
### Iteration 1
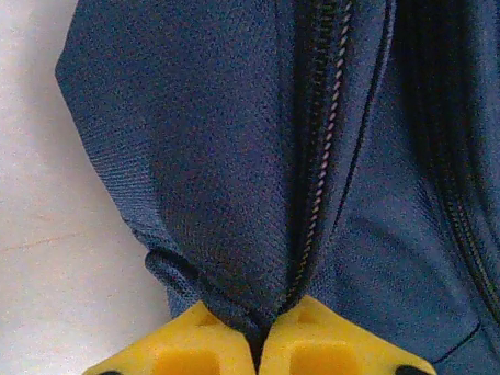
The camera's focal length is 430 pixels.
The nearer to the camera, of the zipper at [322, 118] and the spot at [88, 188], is the zipper at [322, 118].

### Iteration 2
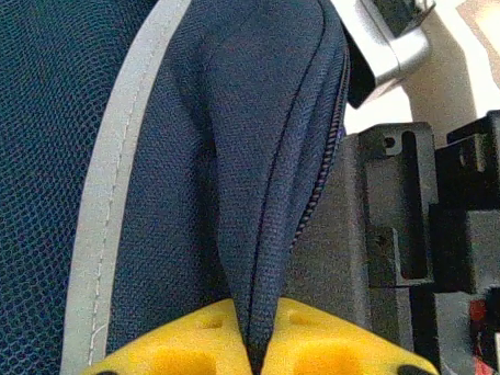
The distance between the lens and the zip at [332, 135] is 4 in.
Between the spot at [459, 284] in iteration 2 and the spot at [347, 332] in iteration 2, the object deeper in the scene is the spot at [459, 284] in iteration 2.
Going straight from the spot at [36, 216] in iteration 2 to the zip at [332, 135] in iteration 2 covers 3 in.
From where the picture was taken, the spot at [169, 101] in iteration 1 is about 3 in away.
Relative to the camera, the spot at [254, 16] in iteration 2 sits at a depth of 4 in.
